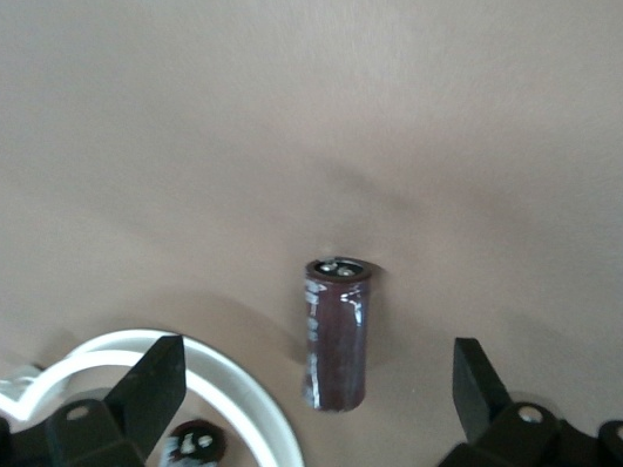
Would the dark brown capacitor at pixel (340, 332) make it through a 60 mm-wide passage?
(A) No (B) Yes
(B)
The dark brown capacitor at pixel (340, 332) length?
(A) 65 mm (B) 20 mm (C) 36 mm
(A)
The dark brown capacitor at pixel (340, 332) — depth?
(A) 192 mm (B) 91 mm (C) 406 mm
(A)
